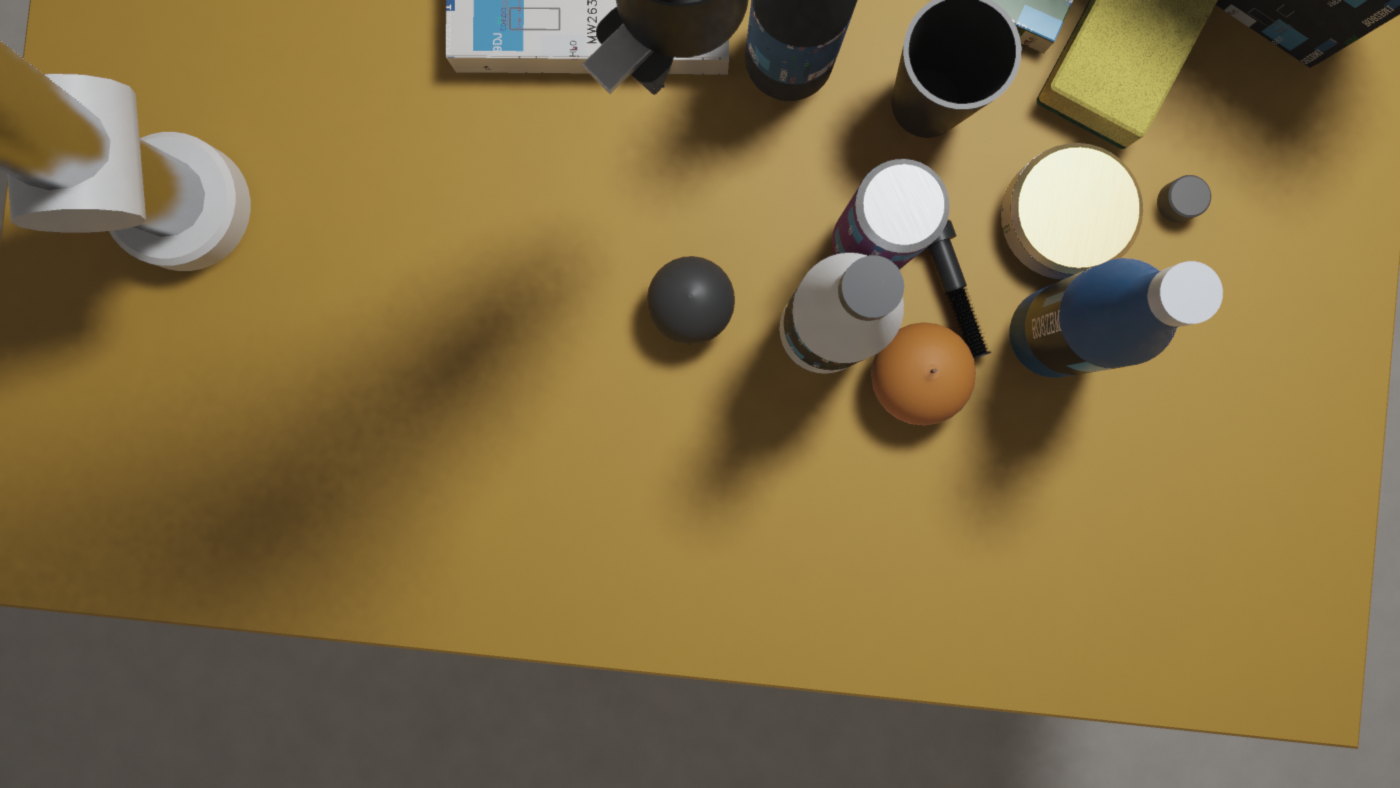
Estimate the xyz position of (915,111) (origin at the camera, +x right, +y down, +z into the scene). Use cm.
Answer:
(13.3, -17.4, 77.0)

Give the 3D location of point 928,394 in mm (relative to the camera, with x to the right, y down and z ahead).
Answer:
(141, 0, 769)

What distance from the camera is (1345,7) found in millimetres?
753

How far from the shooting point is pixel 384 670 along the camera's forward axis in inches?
62.30

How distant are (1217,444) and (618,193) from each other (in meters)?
0.43

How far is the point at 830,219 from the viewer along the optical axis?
0.83 metres

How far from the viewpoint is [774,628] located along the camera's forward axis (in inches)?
32.38

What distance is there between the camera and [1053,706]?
821 mm

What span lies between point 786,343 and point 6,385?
51.7cm

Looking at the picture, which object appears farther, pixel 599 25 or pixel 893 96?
pixel 893 96

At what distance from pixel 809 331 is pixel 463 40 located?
310 mm

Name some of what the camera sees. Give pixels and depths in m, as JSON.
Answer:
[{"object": "can", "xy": [893, 213], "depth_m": 0.697}, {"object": "cup", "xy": [953, 64], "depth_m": 0.812}]

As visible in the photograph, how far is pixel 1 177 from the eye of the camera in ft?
5.26

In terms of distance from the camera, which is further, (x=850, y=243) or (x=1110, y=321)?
(x=850, y=243)

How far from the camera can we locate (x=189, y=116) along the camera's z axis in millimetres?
834

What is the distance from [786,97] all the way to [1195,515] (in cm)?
38.7

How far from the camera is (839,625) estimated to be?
82.3 cm

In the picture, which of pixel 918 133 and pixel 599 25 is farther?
pixel 918 133
